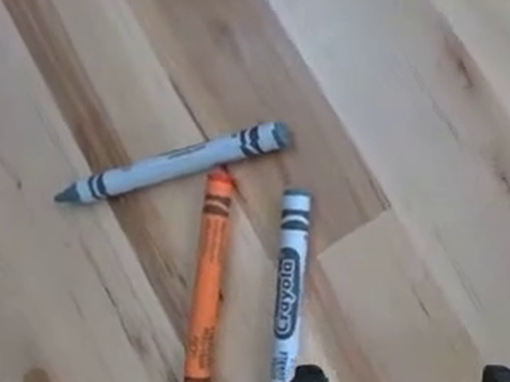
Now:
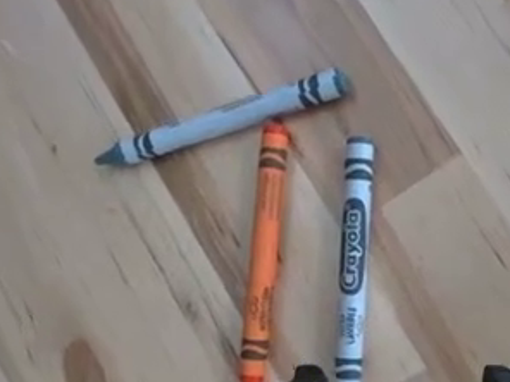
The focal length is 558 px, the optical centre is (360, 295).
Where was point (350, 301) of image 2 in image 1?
[282, 346]
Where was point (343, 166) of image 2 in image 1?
[281, 215]
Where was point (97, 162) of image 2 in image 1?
[56, 200]
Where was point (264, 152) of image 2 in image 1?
[208, 199]
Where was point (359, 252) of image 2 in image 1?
[292, 298]
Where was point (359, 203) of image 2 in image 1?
[293, 253]
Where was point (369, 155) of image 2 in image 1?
[305, 206]
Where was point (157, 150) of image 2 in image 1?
[110, 191]
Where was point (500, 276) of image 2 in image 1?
[425, 327]
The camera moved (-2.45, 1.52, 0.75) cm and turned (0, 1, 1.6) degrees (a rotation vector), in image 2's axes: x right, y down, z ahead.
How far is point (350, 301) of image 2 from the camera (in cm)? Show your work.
Same point in image 1: (282, 346)
Lens distortion: small
Corrected for the turn = (282, 346) rotated by (0, -1, -1.6) degrees = (274, 348)
Disparity in x = 274 - 350 = -76 px
Pixels from centre = 274 - 360 = -86 px
Depth = (focal length · move right - pixels from centre · move ahead) / disparity = (558 · (-2.45) - (-86) · 0.75) / (-76) = (-1367.1 - (-64.5)) / (-76) = -1302.6 / (-76) = 17.1 cm
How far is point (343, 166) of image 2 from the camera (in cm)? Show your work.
Same point in image 1: (281, 215)
Lens distortion: small
Corrected for the turn = (281, 215) rotated by (0, -1, -1.6) degrees = (269, 217)
Disparity in x = 269 - 343 = -74 px
Pixels from centre = 269 - 360 = -91 px
Depth = (focal length · move right - pixels from centre · move ahead) / disparity = (558 · (-2.45) - (-91) · 0.75) / (-74) = (-1367.1 - (-68.25)) / (-74) = -1298.85 / (-74) = 17.6 cm
